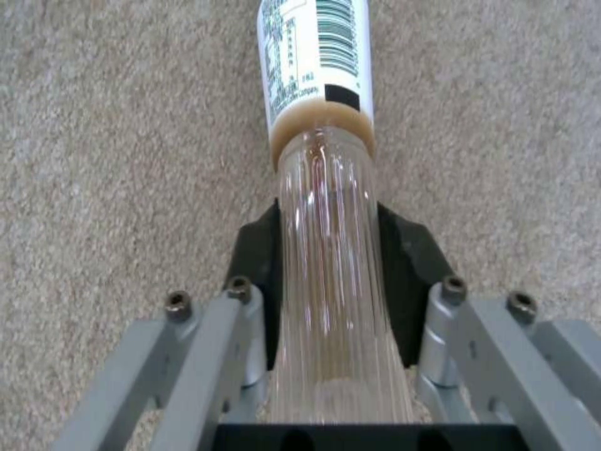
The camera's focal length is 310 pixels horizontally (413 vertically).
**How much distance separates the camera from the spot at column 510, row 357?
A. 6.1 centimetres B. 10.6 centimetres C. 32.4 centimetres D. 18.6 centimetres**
A

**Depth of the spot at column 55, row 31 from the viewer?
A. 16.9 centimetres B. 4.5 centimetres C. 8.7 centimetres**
A

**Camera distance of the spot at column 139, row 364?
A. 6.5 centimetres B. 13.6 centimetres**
A

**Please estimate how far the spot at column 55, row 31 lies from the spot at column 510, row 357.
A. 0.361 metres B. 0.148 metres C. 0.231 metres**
C

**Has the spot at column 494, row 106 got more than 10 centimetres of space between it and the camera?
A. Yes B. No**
A

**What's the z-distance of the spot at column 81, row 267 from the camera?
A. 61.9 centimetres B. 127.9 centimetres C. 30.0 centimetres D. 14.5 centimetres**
D

